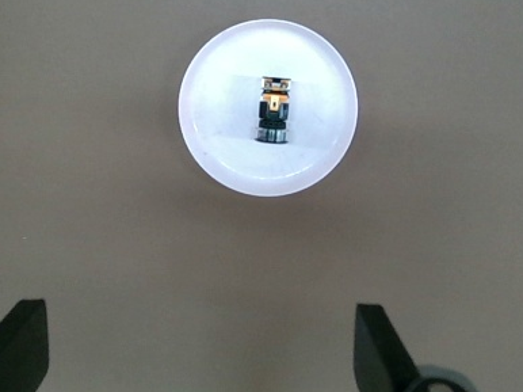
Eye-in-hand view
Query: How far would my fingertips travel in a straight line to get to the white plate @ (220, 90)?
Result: 39.9 cm
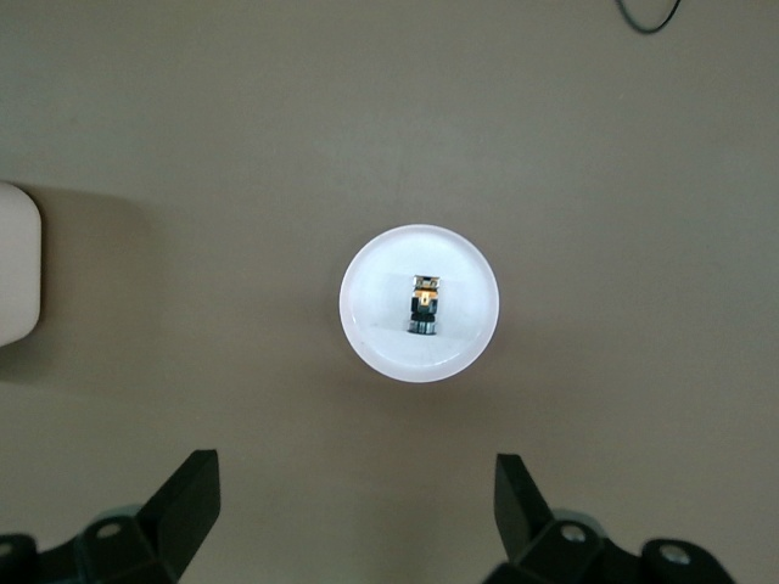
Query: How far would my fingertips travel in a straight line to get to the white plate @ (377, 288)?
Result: 40.0 cm
